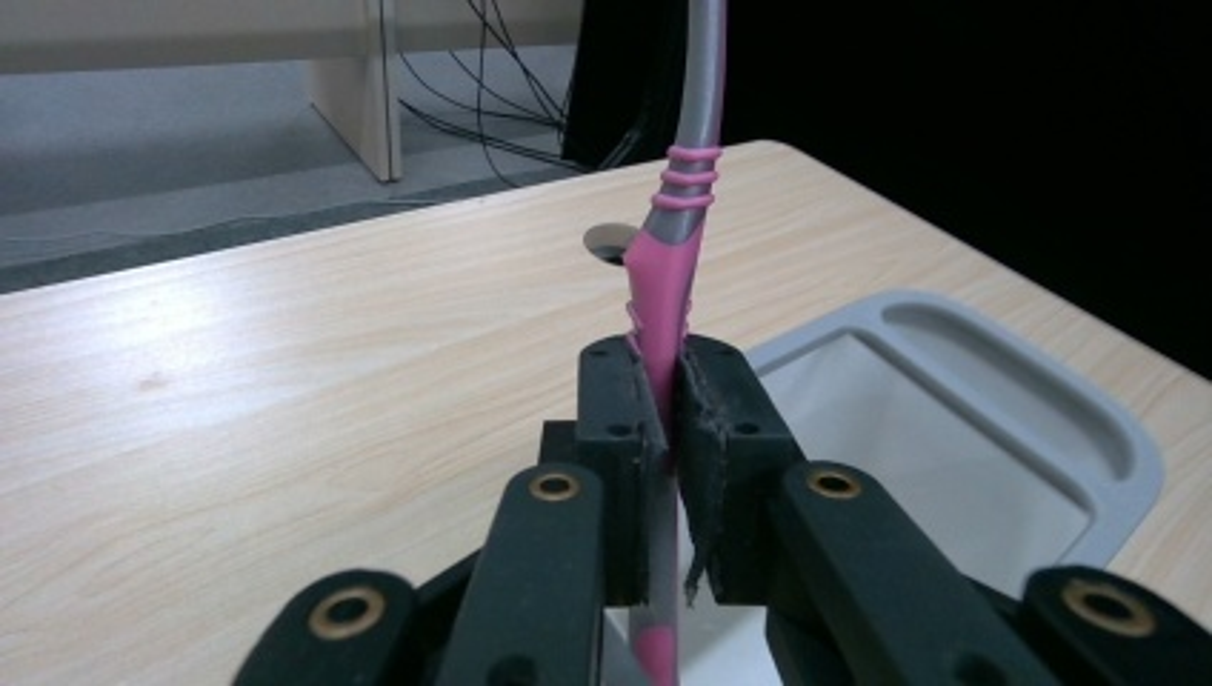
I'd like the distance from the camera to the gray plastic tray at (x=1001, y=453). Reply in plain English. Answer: About 5.9in.
